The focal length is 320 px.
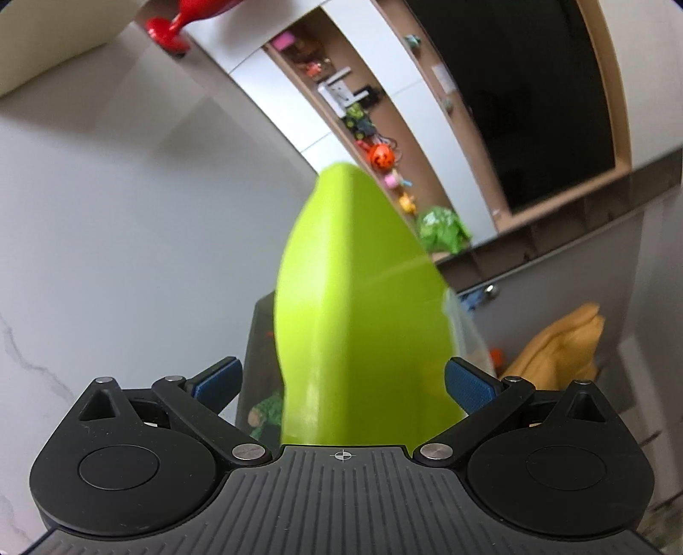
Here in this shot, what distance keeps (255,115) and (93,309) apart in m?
1.389

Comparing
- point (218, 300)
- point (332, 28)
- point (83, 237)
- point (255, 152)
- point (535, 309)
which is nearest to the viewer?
point (83, 237)

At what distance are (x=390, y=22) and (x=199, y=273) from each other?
139.5cm

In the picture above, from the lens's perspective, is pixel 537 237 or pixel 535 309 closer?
pixel 537 237

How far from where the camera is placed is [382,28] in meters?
1.047

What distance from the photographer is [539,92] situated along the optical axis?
1223mm

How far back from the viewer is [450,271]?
7.651 ft

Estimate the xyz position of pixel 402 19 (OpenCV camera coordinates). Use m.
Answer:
(0.284, -1.215, 1.101)

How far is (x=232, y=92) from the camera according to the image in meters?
1.187

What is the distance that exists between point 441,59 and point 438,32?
145mm

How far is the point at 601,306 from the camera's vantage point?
7.984 ft

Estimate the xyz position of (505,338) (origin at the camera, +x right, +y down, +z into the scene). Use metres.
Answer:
(1.647, 0.578, 2.877)

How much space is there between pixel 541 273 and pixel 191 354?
2578 mm

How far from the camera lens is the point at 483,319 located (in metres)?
2.680

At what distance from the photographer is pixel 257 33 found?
3.428 ft

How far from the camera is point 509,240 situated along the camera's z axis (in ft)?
6.847

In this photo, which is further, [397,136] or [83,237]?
[397,136]
